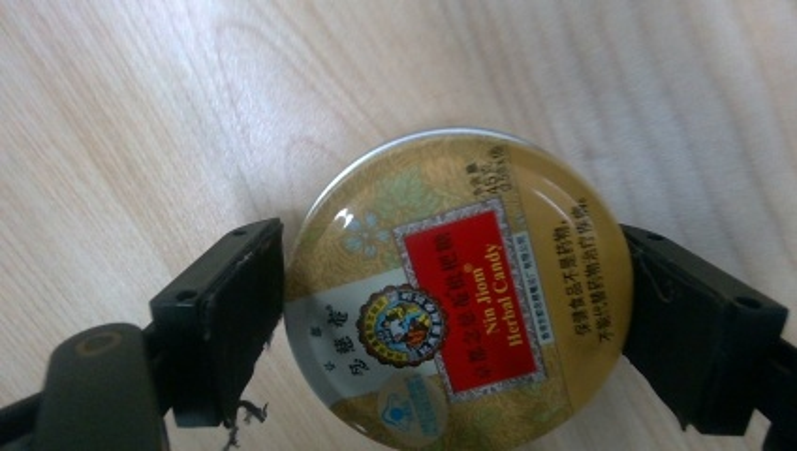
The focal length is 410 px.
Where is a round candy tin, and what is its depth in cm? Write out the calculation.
Pixel: (457, 309)
Endpoints: (288, 289), (630, 289)
Span in the image = 630 − 288 = 342 px
Real span ≈ 6.3 cm
Distance = focal length × real span ÷ span in the image = 410 × 6.3 ÷ 342 = 7.6 cm
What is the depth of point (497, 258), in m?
0.081
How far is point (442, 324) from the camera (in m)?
0.084
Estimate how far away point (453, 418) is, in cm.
8.9
